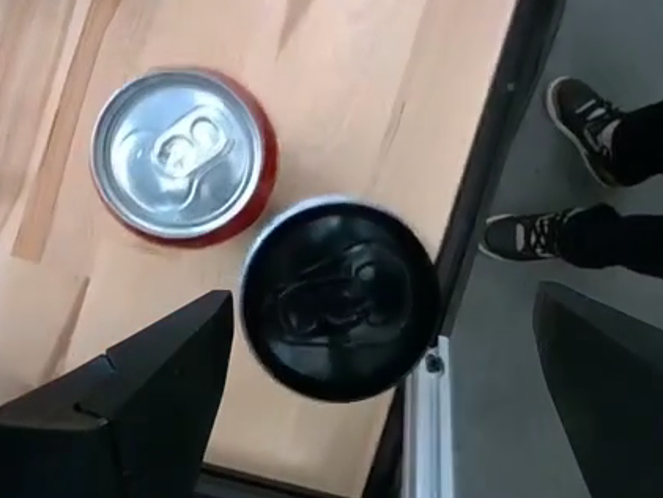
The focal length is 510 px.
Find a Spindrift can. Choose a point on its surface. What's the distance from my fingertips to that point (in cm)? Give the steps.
Where the fingertips would meet: at (374, 314), depth ≈ 11.0 cm
Spindrift can: at (186, 150), depth ≈ 16.4 cm
Forward = object depth - fingertip depth = 16.4 - 11.0 = 5.4 cm
Right of the fingertips ≈ -5.5 cm
Down from the fingertips ≈ -4.3 cm
Distance = √(forward² + right² + down²) = √(5.4² + (-5.5)² + (-4.3)²) = 8.8 cm
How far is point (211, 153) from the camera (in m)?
0.17
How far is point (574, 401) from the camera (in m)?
0.09
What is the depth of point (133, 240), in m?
0.28
